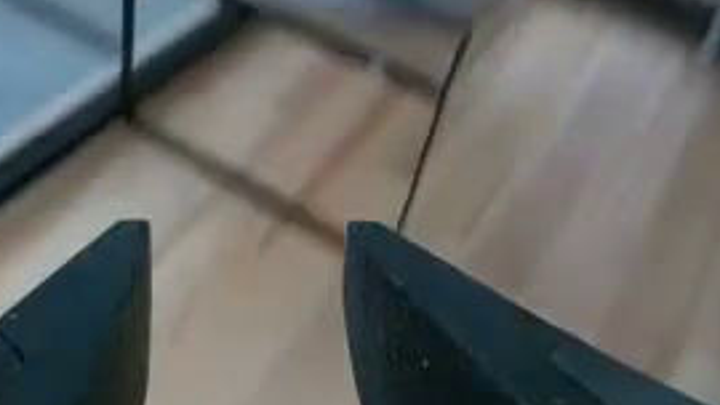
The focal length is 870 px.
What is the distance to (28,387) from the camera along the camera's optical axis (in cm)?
6.3

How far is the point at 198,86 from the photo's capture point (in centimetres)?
62.1

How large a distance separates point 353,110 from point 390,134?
34mm

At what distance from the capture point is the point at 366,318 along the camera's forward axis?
9.8cm

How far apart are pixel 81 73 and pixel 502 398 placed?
201.8 cm

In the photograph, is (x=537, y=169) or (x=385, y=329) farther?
(x=537, y=169)

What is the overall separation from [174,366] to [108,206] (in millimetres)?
121

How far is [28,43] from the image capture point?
78.17 inches

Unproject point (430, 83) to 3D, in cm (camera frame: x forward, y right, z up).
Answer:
(43.3, 3.3, 5.8)

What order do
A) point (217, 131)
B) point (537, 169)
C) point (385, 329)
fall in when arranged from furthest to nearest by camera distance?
point (537, 169) → point (217, 131) → point (385, 329)

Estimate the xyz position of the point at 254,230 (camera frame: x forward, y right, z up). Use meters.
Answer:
(0.533, -0.066, -0.017)

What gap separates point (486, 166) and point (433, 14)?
7.67 inches

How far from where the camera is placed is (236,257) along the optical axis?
0.515 metres

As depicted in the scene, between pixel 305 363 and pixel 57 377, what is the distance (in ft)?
1.364

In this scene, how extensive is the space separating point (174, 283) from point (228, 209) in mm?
69

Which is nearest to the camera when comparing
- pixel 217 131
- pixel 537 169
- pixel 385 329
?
pixel 385 329

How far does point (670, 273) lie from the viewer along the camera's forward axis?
0.587 m

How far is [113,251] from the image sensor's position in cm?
9.1

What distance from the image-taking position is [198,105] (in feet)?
1.989

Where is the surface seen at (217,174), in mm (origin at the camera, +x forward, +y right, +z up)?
(560, -94, 18)

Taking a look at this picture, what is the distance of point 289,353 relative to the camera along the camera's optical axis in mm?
477

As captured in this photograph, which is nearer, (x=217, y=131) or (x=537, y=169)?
(x=217, y=131)
